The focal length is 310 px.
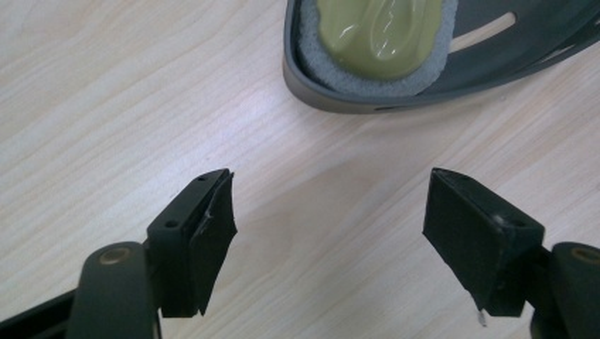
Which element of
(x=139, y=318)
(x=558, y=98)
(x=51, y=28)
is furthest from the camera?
(x=558, y=98)

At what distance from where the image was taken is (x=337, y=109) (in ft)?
0.532

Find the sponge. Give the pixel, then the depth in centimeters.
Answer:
(382, 36), 13.6 centimeters

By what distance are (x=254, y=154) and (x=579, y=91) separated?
0.203 meters

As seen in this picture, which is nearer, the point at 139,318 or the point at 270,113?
the point at 139,318

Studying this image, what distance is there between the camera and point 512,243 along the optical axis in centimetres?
6.7

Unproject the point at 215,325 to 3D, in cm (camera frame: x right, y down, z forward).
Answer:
(-5.0, 9.3, 18.1)

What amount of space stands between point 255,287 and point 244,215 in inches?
1.73

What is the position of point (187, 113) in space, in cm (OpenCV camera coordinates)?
(-6.4, -3.2, 17.4)

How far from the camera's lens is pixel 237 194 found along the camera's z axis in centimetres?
17.8

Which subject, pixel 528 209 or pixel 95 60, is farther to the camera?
pixel 528 209

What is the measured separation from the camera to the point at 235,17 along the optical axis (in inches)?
6.80

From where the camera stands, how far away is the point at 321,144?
179mm

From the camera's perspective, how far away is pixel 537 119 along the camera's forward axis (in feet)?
0.614

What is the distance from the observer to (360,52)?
140 millimetres

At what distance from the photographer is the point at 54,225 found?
17.2cm

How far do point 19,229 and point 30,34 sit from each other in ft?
0.354

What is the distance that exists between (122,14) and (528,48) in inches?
9.27
